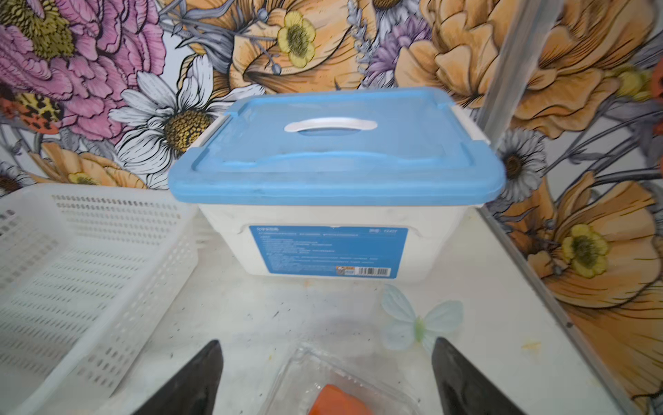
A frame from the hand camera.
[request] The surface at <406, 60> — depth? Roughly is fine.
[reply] 40 centimetres.
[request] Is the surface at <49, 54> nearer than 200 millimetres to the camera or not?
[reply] No.
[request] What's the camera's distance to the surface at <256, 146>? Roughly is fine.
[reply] 29 centimetres.
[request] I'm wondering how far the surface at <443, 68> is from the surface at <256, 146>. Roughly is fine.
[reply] 36 centimetres.
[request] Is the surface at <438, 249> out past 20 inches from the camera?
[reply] No.
